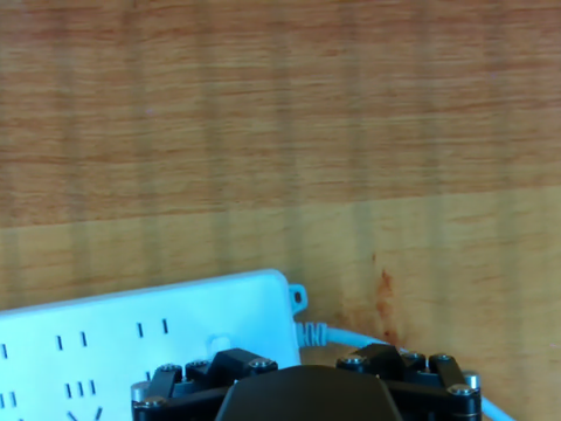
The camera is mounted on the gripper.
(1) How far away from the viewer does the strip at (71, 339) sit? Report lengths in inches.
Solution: 11.0
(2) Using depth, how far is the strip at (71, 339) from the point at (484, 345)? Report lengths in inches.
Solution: 8.8
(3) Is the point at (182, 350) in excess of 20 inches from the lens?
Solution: nope
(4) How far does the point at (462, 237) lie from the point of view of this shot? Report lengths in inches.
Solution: 11.4
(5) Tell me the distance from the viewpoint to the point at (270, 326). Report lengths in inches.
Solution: 10.8
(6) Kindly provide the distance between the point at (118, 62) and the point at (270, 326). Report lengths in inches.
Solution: 6.6
